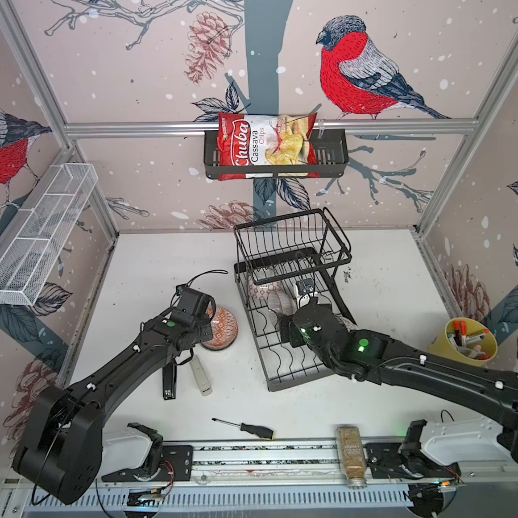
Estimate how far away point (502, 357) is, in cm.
89.0
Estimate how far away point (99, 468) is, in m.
0.453
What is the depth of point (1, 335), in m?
0.734
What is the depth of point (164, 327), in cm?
61.6
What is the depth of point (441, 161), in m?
1.061
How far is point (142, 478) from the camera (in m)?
0.713
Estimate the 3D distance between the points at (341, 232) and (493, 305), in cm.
49.0
